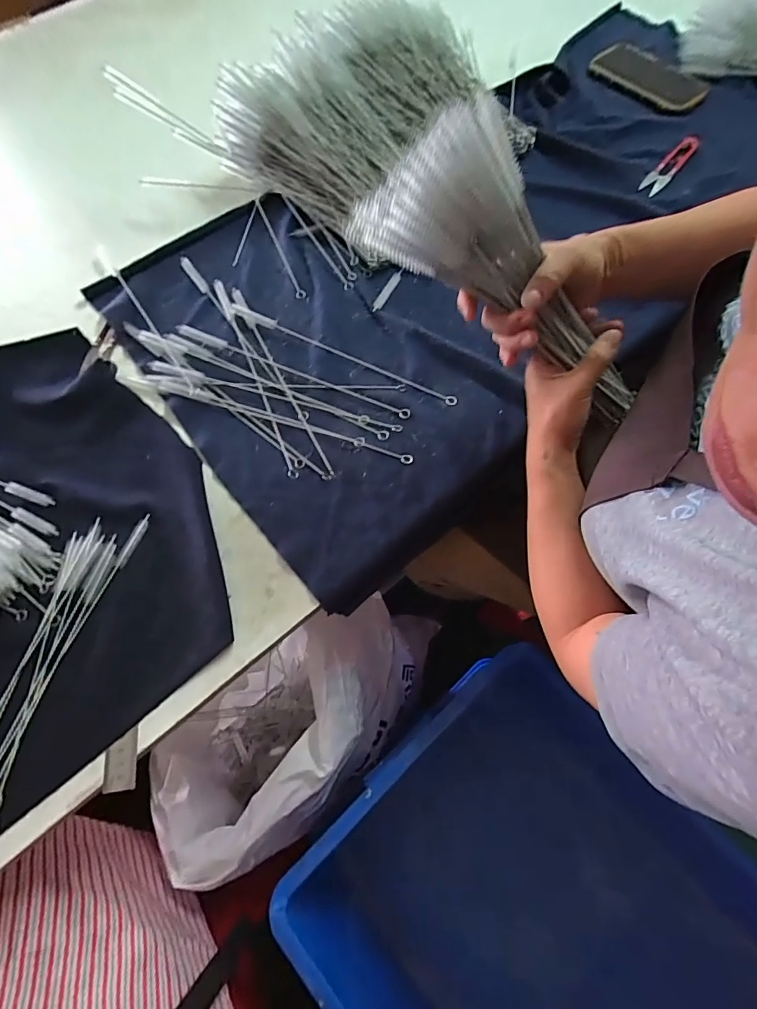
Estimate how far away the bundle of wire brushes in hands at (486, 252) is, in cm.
37.6
